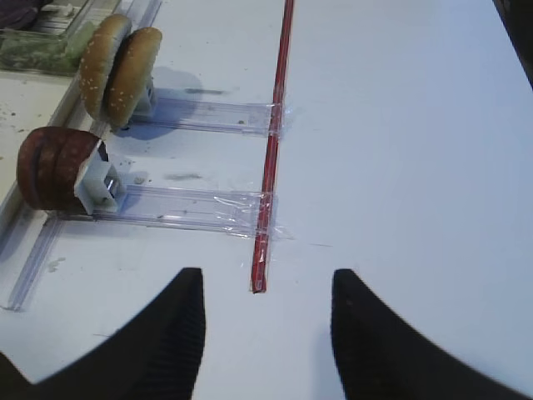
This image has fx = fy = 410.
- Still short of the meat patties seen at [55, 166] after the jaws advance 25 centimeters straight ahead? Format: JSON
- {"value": false}
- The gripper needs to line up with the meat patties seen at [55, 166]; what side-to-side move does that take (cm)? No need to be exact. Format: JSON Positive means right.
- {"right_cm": -13}
